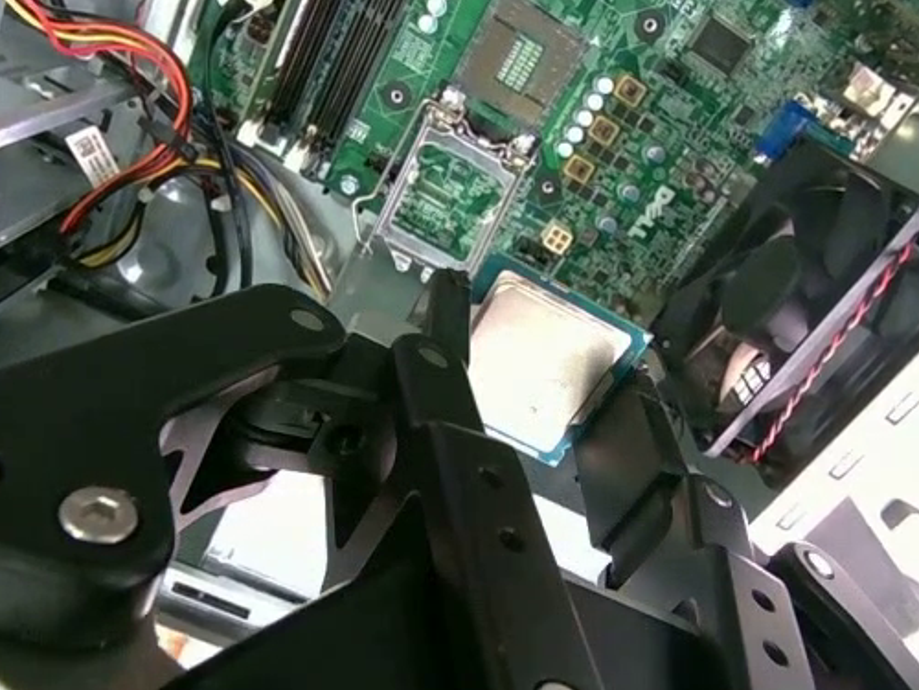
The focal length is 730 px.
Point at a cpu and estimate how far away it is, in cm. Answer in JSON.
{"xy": [539, 359], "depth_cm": 14.8}
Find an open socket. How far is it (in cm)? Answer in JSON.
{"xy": [528, 52], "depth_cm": 29.2}
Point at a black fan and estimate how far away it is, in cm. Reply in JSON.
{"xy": [796, 278], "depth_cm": 22.4}
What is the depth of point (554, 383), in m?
0.151
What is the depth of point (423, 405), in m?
0.100
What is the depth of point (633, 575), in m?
0.121
